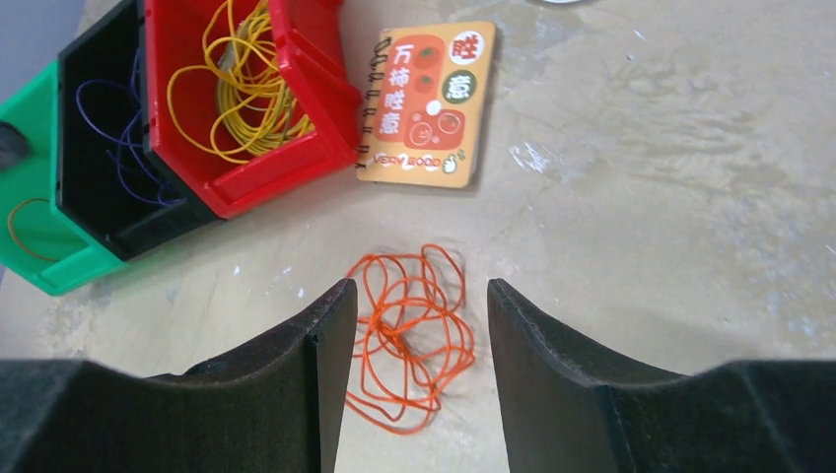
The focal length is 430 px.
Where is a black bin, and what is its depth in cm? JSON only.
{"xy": [129, 221], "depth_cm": 36.3}
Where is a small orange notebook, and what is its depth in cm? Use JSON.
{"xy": [431, 63], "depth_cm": 26.9}
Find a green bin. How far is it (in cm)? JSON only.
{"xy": [50, 236], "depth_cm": 40.7}
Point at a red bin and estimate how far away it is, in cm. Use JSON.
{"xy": [234, 187], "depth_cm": 29.4}
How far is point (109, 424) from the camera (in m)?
0.038
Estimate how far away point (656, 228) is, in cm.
20.9
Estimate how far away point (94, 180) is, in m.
0.347
